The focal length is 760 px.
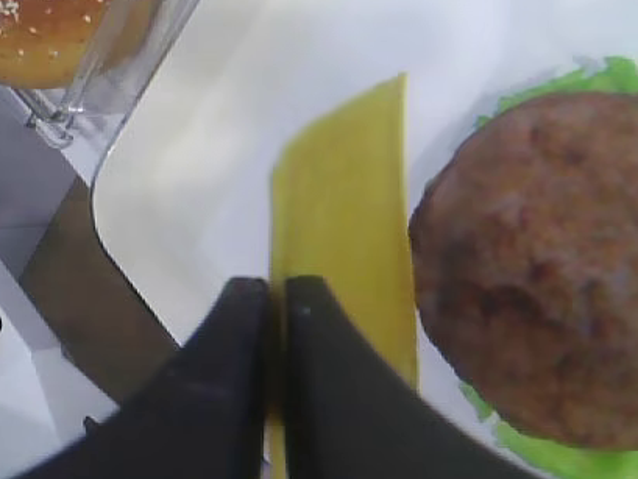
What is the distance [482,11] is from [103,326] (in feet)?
4.829

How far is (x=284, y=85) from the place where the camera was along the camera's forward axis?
0.288 metres

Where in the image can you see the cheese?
(342, 202)

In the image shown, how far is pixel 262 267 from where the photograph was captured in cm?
29.8

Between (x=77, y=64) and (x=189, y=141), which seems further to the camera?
(x=189, y=141)

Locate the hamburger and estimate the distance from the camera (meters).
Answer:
[601,280], 0.196 meters

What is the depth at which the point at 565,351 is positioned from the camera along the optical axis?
0.661 ft

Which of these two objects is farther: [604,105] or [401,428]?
[604,105]

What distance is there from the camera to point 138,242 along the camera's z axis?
0.316 m

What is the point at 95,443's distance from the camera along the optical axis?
71 mm

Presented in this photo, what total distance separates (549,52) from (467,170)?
56 millimetres

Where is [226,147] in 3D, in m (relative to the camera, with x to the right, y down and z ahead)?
(-0.037, -0.037, 0.305)

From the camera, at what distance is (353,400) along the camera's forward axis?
0.268 ft

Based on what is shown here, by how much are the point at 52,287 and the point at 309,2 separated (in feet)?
5.025

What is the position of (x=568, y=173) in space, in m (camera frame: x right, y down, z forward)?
(0.063, -0.017, 0.197)

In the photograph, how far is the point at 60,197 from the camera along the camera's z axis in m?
1.585

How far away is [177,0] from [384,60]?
0.325 feet

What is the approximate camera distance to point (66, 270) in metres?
1.653

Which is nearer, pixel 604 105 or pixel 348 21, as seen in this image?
pixel 604 105
